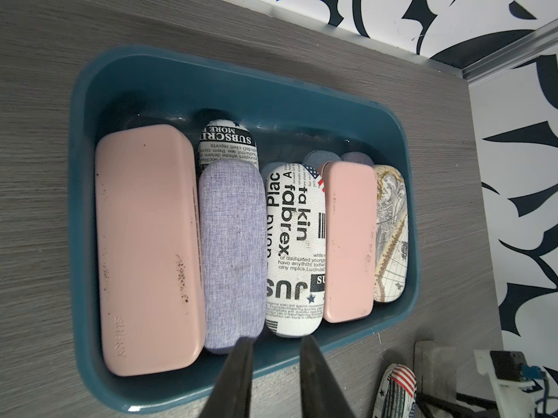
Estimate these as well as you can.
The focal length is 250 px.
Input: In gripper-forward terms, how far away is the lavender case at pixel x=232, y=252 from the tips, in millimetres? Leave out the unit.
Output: 106
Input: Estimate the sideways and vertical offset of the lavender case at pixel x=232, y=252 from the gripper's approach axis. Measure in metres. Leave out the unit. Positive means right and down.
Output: [-0.032, 0.031]
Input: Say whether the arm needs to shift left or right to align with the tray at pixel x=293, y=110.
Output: right
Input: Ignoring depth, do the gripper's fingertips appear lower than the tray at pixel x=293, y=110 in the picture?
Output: yes
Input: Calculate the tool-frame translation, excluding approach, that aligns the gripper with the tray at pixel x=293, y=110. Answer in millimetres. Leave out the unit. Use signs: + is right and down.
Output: [26, -58]
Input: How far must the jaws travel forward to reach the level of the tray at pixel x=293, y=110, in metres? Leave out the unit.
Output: 0.242
